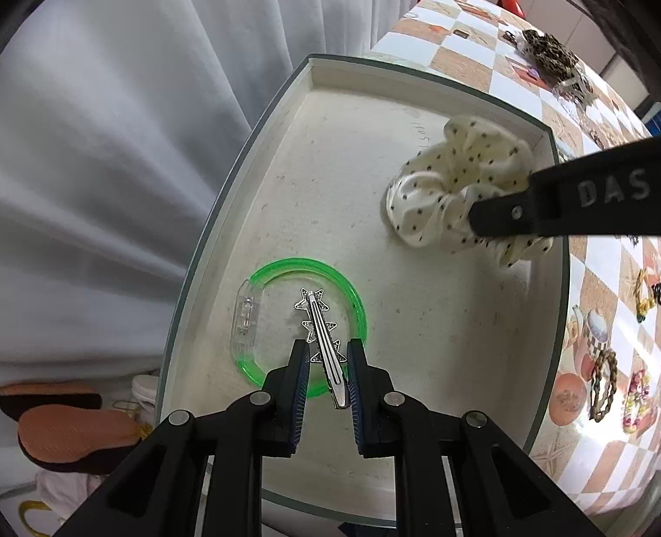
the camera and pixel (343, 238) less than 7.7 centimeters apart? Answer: No.
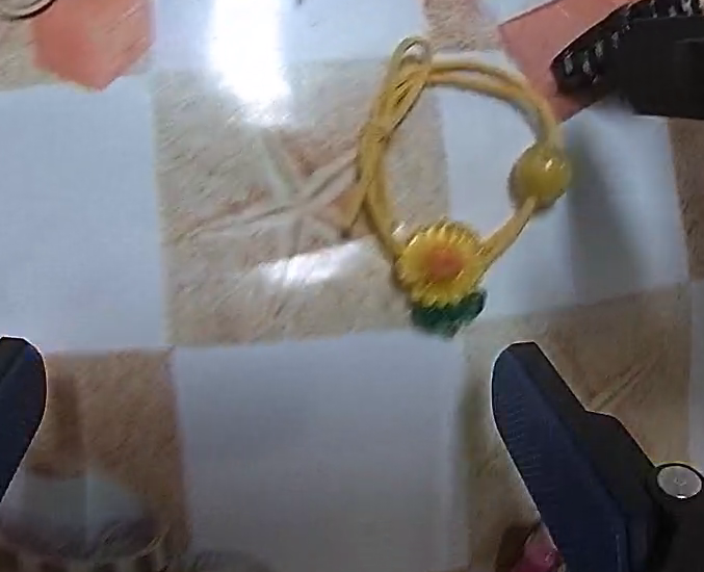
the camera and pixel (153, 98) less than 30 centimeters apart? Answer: Yes.
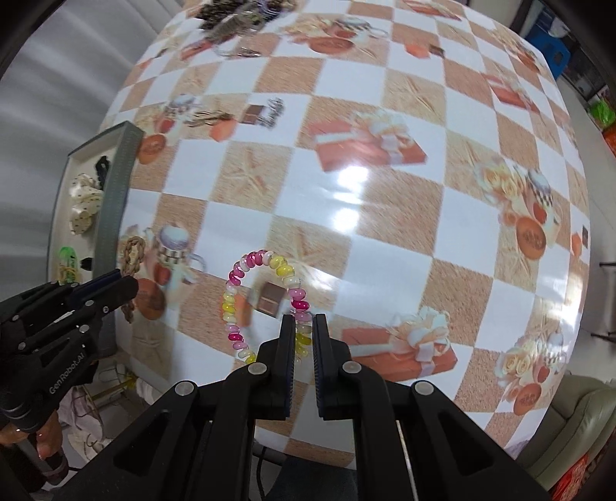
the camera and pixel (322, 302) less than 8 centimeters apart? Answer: No.
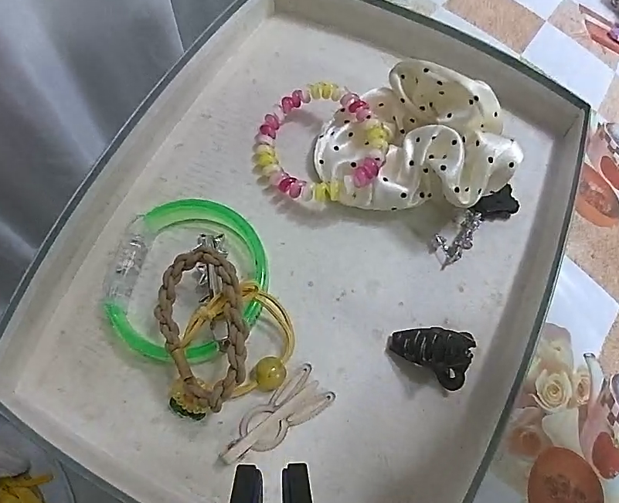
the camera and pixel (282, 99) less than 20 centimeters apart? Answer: No.
